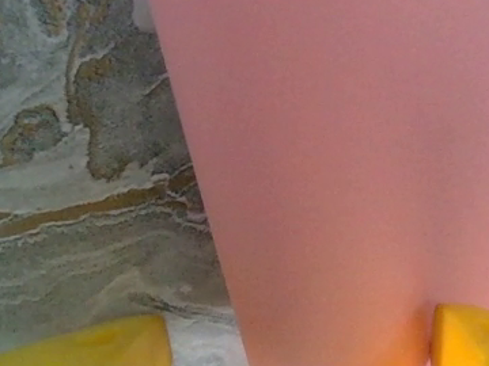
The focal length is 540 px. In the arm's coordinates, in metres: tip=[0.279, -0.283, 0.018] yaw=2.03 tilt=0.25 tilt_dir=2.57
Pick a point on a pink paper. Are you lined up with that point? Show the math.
Pink paper: pixel (435, 18)
Spot straight below the gripper: (292, 330)
Offset right in the picture: about 0.022 m
Offset up in the picture: about 0.054 m
Picture right, in the arm's axes = (cos(yaw), sin(yaw)) = (cos(2.03), sin(2.03)) = (-0.443, 0.896)
Picture up, in the arm's axes = (-sin(yaw), cos(yaw)) = (-0.896, -0.443)
Move = offset right * picture right + offset up * picture up = 0.022 * (-0.443, 0.896) + 0.054 * (-0.896, -0.443) = (-0.058, -0.004) m
New position = tip + move = (0.279, -0.283) + (-0.058, -0.004) = (0.221, -0.287) m
Distance to move = sqrt((-0.058)^2 + (-0.004)^2) = 0.058 m
Lined up (within 0.02 m)? 0.058 >= 0.02, so no
